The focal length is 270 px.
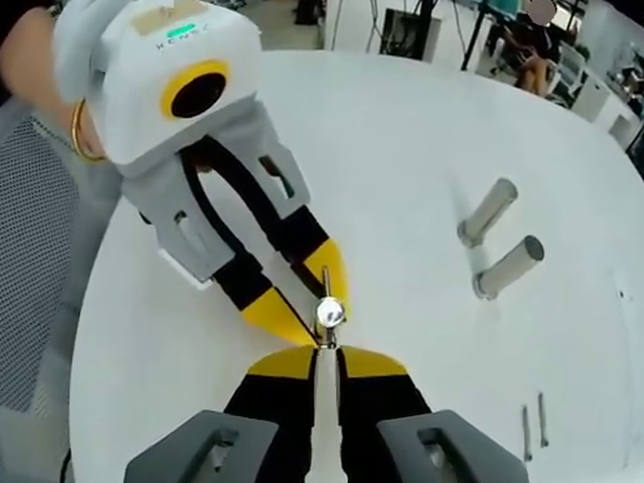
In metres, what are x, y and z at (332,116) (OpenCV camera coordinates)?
(0.013, -0.141, 0.286)

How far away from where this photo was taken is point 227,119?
0.379 feet

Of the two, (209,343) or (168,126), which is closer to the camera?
(168,126)

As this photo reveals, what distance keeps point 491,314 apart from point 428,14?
775mm

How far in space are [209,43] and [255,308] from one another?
111mm

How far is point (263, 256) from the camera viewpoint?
0.194m

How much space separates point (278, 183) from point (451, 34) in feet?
6.733

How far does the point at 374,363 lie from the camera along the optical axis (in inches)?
3.69

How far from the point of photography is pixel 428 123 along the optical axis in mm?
295

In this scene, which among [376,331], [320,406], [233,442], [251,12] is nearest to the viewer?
[233,442]

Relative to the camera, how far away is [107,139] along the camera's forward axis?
69 millimetres

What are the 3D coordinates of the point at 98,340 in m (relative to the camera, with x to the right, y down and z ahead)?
(-0.169, 0.079, 0.147)

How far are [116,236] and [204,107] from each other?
18.3 centimetres

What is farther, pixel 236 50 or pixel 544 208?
pixel 544 208

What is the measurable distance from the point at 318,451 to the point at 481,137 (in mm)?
371

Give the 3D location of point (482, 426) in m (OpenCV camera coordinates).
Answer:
(0.112, 0.131, 0.133)

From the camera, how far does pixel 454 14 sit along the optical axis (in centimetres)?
119.7

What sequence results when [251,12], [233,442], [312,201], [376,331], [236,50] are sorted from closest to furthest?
[233,442] → [236,50] → [376,331] → [312,201] → [251,12]

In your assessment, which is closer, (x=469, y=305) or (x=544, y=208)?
(x=469, y=305)

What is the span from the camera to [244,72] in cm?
8.3

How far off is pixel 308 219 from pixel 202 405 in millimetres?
133

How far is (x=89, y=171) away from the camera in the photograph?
202 mm

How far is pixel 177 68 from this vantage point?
6.0 centimetres
